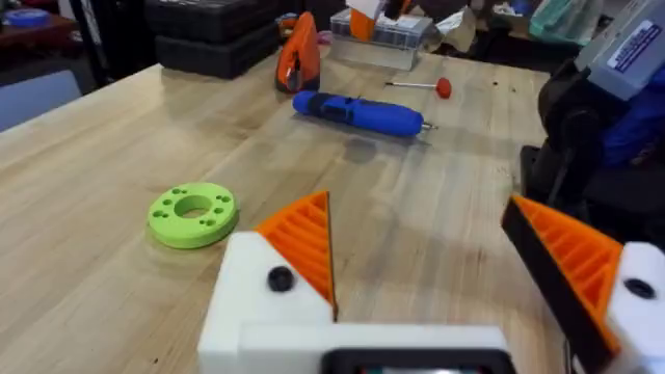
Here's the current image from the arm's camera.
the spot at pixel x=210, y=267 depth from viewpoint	0.361 m
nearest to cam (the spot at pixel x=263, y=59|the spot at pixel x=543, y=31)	the spot at pixel x=263, y=59
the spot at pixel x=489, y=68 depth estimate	0.865 m
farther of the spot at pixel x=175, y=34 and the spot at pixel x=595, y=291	the spot at pixel x=175, y=34
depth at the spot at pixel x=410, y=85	0.749 m
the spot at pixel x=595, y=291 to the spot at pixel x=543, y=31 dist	1.302 m
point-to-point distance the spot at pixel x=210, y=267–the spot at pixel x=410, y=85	0.553 m
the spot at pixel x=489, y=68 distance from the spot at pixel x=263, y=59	0.512 m
